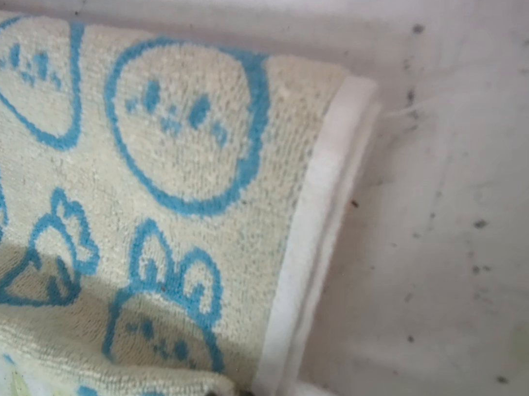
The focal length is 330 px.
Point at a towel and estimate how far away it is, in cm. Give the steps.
Position in the image: (105, 209)
Endpoints: (53, 381), (112, 27)
Size in pixels = √((112 − 53)² + (381 − 27)²) = 359 px
True size ≈ 11.3 cm
Distance from the camera = focal length × true size ÷ size in pixels = 330 × 11.3 ÷ 359 = 10.4 cm
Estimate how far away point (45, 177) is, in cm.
12.0
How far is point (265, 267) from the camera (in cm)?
8.5
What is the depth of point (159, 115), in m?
0.083
